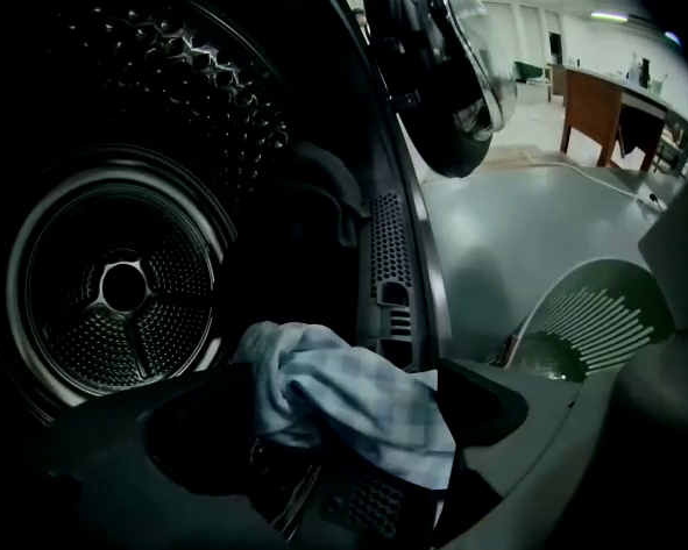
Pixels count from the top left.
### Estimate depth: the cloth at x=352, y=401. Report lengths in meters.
about 0.079 meters

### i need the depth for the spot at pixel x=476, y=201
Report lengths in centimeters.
about 53.6 centimeters

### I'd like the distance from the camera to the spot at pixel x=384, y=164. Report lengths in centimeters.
about 18.5 centimeters

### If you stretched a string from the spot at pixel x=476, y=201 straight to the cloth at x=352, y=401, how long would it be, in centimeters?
about 74.7 centimeters

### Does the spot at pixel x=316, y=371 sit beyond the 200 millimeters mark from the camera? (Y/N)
N

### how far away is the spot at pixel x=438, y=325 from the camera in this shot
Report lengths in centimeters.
about 15.3 centimeters

